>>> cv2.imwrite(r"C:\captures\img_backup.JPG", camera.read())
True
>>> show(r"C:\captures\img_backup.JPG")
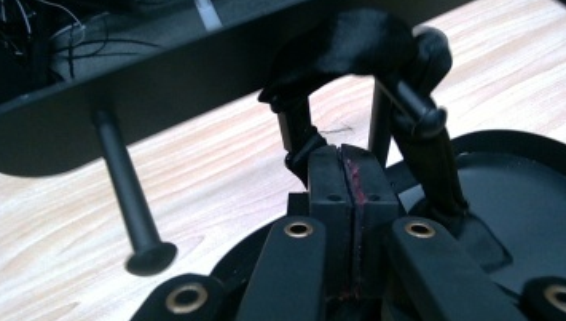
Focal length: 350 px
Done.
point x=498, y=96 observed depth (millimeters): 297
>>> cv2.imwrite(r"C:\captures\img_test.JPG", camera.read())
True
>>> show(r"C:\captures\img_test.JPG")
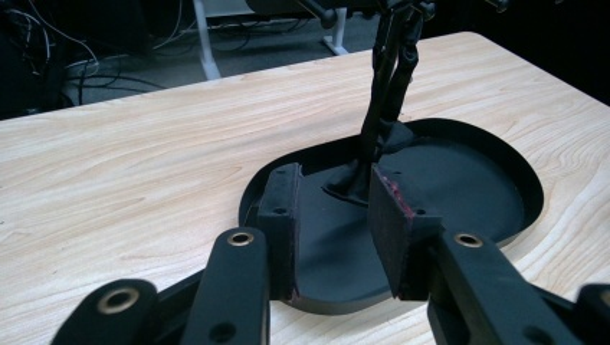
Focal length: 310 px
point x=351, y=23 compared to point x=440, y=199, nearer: point x=440, y=199
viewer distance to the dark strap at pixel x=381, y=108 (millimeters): 241
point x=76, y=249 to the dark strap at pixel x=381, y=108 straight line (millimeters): 276
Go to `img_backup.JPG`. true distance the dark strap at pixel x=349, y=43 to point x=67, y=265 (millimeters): 292
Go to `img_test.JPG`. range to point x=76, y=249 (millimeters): 260
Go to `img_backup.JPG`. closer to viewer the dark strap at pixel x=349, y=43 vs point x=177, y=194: dark strap at pixel x=349, y=43
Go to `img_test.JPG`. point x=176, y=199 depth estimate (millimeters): 300
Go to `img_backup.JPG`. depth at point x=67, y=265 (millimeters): 277
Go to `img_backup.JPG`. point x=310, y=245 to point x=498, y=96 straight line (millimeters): 306
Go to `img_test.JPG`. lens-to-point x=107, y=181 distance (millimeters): 308
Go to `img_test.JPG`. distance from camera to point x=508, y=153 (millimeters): 334
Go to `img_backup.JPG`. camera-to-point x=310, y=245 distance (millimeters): 68
